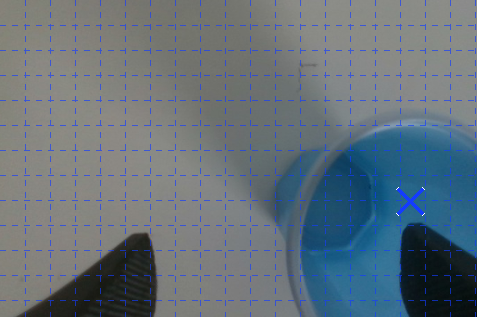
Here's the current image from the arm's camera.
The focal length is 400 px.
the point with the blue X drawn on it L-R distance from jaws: 5.5cm right
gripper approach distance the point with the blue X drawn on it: 4.9cm
